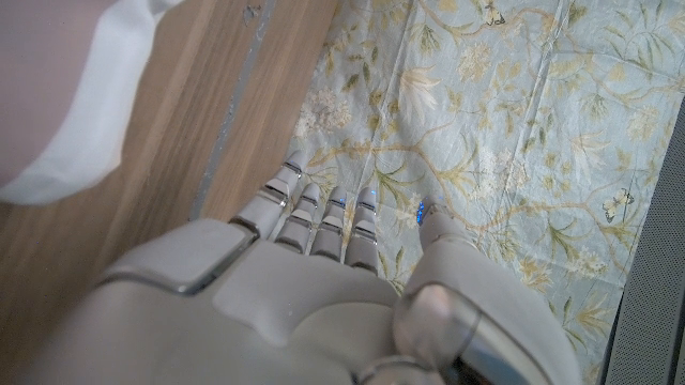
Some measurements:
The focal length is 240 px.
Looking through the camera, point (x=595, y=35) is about 55 centimetres away.
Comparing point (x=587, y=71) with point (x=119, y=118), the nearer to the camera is point (x=119, y=118).
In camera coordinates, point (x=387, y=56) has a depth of 51 centimetres.
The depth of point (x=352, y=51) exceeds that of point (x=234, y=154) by 23 centimetres.
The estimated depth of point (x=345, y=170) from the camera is 52 centimetres.
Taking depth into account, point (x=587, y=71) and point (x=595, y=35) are 8 centimetres apart.
